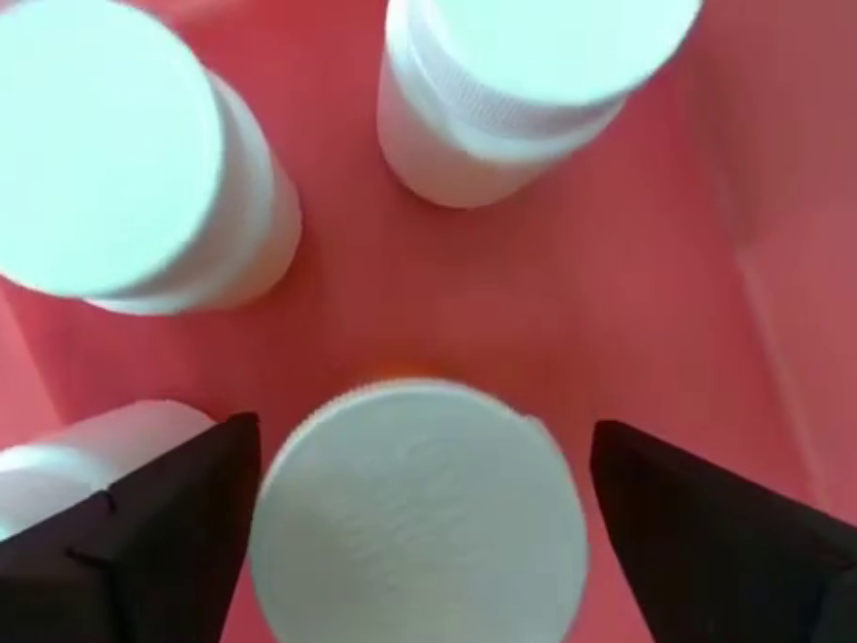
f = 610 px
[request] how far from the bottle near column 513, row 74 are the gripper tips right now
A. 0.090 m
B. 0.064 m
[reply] B
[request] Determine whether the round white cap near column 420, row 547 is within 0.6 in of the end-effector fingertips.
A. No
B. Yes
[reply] A
